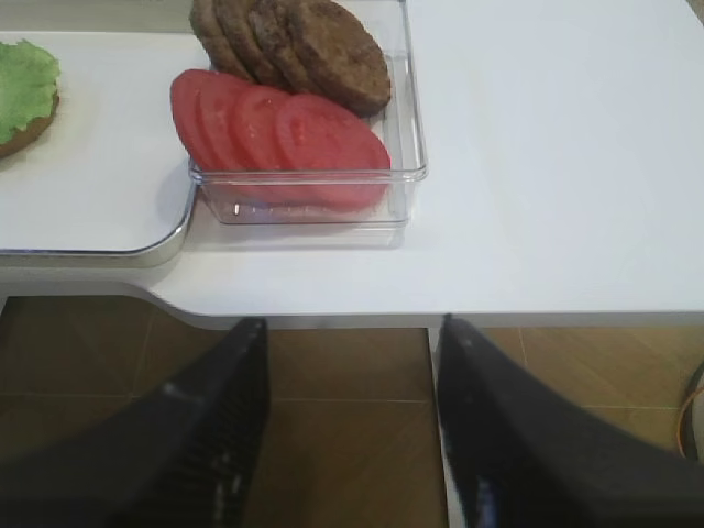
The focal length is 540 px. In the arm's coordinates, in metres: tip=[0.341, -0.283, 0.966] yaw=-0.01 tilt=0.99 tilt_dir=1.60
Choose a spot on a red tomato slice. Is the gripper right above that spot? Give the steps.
Red tomato slice: at (321, 134)
Going straight down, the gripper lands at: (369, 493)
Error right in the image: about -0.026 m
Error up in the image: about 0.202 m
Image right, in the arm's axes = (cos(yaw), sin(yaw)) = (cos(-0.01), sin(-0.01)) = (1.000, -0.010)
Image up, in the arm's axes = (-sin(yaw), cos(yaw)) = (0.010, 1.000)
Move = error right * image right + error up * image up = -0.026 * (1.000, -0.010) + 0.202 * (0.010, 1.000) = (-0.024, 0.202) m
Goal = tip + move = (0.341, -0.283) + (-0.024, 0.202) = (0.317, -0.081) m
Length of the move = sqrt((-0.024)^2 + 0.202^2) = 0.203 m
Lined up (within 0.02 m)? 0.203 >= 0.02, so no
